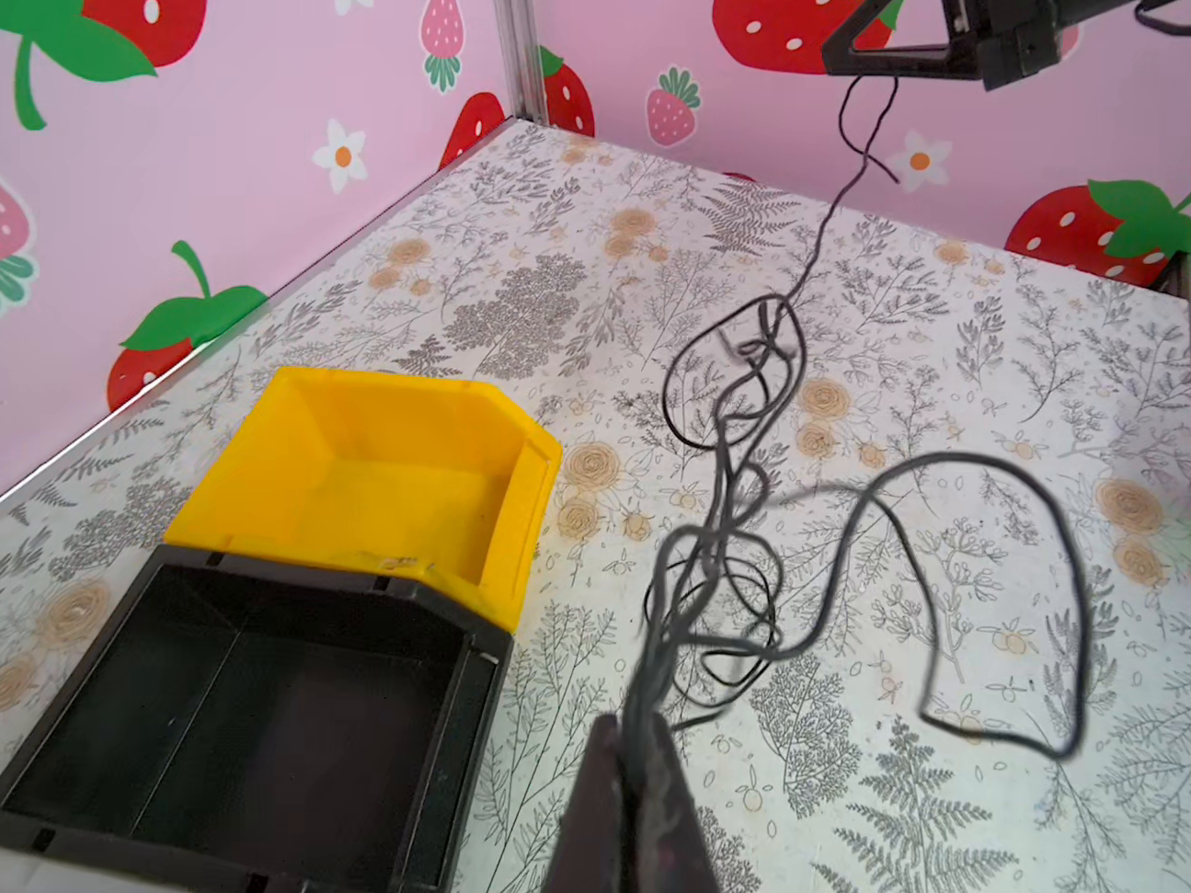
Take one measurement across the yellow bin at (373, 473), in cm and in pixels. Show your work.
Real size ≈ 18.4 cm
Edges: (232, 439), (542, 520)
Size in the image = √((542 − 232)² + (520 − 439)²) = 320 px
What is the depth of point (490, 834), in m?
0.30
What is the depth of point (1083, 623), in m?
0.36
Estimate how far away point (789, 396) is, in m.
0.47
